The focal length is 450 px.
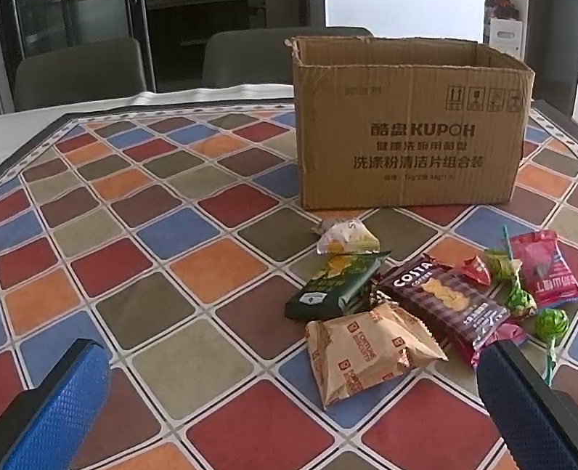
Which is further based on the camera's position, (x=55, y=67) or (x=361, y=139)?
(x=55, y=67)

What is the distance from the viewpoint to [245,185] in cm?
50.9

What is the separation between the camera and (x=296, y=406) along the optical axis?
264 mm

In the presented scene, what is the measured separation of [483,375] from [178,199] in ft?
1.406

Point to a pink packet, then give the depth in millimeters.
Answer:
[546,267], 315 millimeters

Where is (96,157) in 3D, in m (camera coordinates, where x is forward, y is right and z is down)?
(0.609, -0.283, -0.111)

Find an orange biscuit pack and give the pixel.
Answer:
(368, 358)

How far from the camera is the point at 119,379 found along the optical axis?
283mm

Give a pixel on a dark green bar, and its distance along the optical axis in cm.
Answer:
(343, 285), 31.6 cm

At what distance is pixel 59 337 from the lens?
12.44 inches

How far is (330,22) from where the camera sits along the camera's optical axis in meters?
1.461

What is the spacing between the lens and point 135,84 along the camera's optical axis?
98.1cm

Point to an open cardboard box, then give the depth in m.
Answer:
(412, 129), 0.394 m

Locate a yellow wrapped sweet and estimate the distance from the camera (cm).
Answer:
(346,236), 36.4 cm

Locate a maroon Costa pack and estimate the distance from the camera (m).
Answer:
[452, 307], 0.290 m

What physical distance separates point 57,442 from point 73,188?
0.517 meters

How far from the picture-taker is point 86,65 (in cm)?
96.2

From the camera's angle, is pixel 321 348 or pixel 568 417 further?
pixel 321 348

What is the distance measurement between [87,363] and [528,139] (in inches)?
25.97

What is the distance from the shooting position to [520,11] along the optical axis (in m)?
3.059

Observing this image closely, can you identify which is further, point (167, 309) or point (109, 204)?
point (109, 204)

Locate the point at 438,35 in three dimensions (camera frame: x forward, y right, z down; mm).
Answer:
(1459, 552, -726)

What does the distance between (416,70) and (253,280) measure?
0.750 feet
